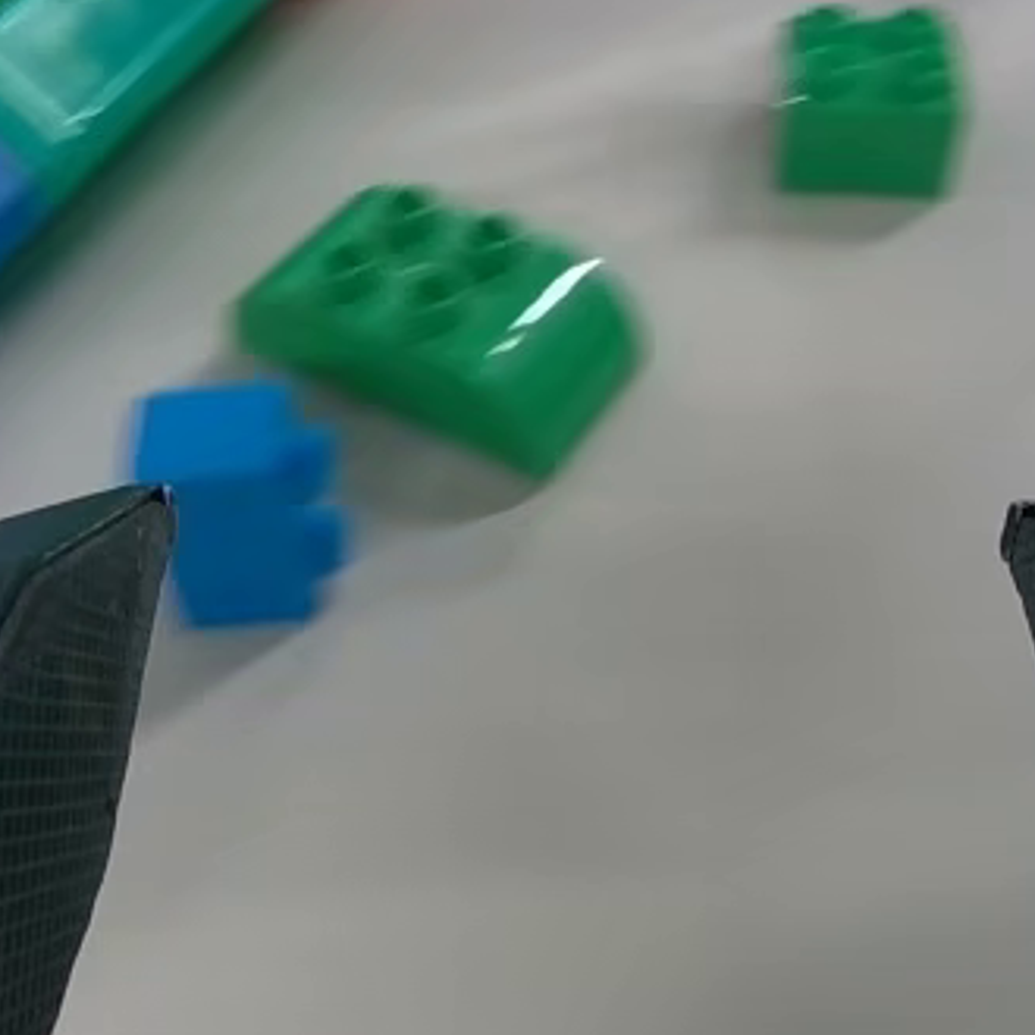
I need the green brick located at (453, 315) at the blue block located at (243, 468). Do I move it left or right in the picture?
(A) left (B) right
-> A
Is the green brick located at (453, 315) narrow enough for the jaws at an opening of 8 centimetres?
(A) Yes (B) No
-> A
